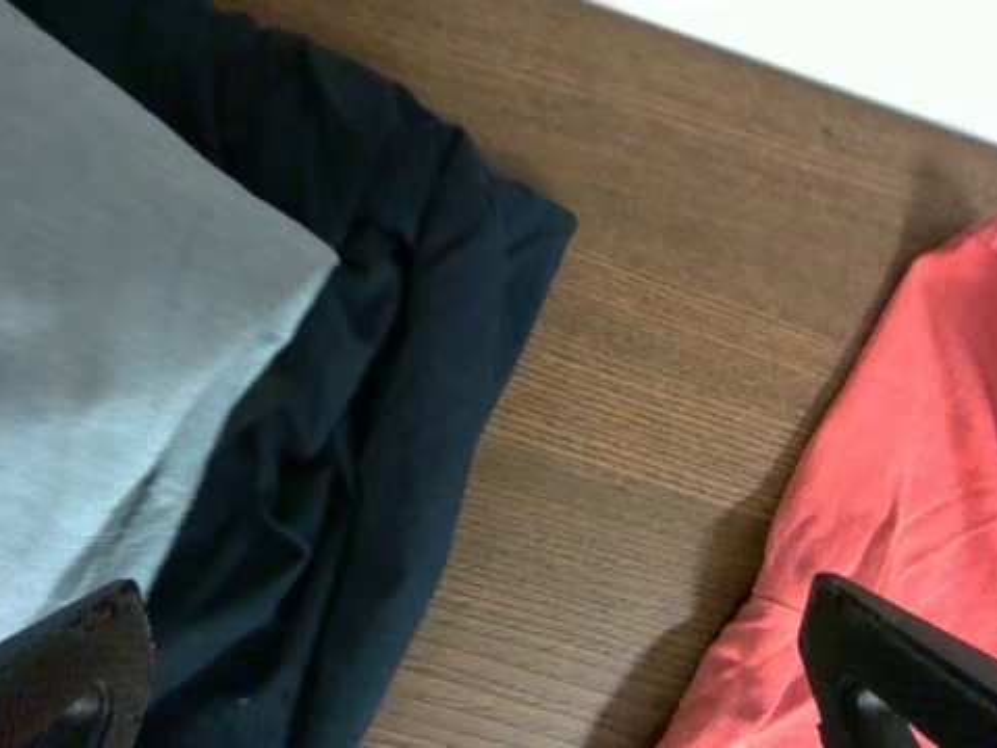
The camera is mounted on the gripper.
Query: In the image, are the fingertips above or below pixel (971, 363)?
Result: Below
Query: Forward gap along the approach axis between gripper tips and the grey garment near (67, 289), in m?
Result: 0.055 m
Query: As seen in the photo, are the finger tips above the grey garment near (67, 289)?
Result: No
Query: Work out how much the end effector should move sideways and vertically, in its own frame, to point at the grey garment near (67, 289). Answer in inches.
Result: Left by 3.2 in / up by 1.2 in
